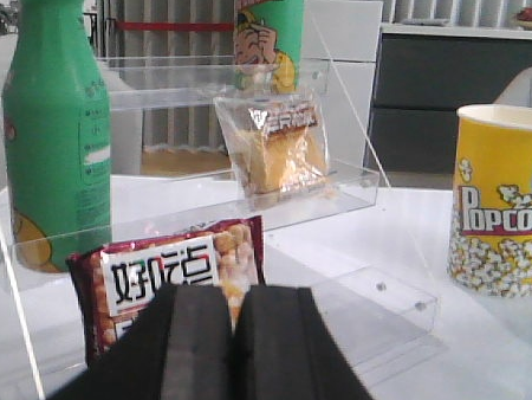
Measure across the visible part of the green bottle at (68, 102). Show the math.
Physical size ≈ 6.3 cm
Opposite edges: (2, 106), (108, 101)
Size in the image = √((108 − 2)² + (106 − 101)²) = 106 px
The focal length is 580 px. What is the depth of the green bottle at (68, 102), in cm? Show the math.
Distance from the camera = focal length × physical size / size in the image = 580 × 6.3 / 106 = 34.5 cm
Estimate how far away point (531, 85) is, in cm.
162.5
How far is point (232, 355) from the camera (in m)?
0.10
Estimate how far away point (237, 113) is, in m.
0.50
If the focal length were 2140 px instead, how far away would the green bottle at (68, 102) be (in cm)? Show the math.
Distance from the camera = focal length × physical size / size in the image = 2140 × 6.3 / 106 = 127.2 cm
